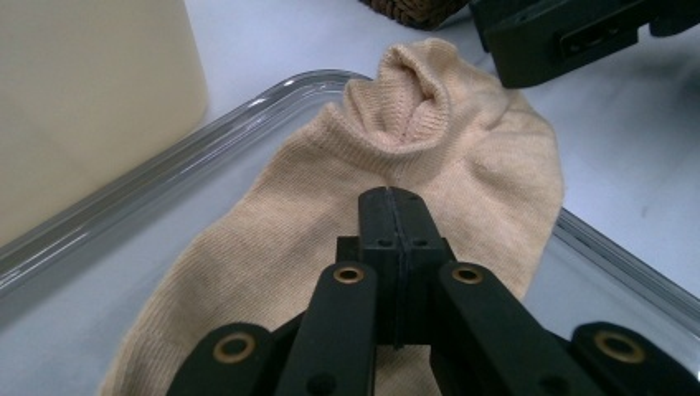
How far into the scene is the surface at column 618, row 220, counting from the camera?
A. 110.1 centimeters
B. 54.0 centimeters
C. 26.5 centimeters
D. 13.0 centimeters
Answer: D.
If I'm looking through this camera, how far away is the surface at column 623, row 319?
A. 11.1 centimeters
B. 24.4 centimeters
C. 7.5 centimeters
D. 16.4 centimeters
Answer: A.
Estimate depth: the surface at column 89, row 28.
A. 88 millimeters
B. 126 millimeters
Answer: A.
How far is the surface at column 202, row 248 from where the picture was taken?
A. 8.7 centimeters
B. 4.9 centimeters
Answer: A.
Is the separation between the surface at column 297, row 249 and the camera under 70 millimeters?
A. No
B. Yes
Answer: A.
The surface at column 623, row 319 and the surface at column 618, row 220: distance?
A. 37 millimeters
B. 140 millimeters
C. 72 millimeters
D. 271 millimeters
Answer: A.
